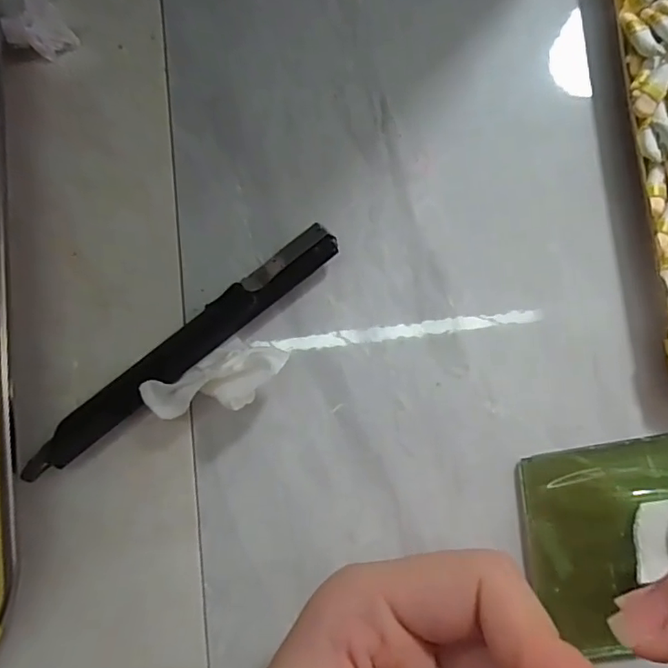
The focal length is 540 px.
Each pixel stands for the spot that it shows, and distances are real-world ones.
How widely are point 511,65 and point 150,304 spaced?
165mm

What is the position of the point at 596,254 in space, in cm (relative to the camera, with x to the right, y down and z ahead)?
(9.6, -2.9, 19.4)

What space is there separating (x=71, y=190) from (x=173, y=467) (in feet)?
0.369

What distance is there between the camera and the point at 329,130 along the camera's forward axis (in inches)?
8.17

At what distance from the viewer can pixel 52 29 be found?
0.699ft

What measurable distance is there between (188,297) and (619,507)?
0.167 m

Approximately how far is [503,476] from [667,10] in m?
0.175

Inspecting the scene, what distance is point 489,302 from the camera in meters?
0.195

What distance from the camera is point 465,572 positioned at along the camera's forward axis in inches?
4.99

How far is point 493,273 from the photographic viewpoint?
0.643 feet

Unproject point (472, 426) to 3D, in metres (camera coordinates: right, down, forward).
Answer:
(0.049, 0.033, 0.190)

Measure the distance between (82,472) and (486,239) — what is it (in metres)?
0.166

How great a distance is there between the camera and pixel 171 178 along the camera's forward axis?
0.211 meters

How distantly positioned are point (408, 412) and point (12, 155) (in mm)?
172

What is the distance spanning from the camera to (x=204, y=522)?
0.194 m

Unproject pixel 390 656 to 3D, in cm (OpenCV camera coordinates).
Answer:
(1.4, 7.6, 13.0)

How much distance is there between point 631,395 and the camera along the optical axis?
7.38 inches

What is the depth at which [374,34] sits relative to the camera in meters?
0.210
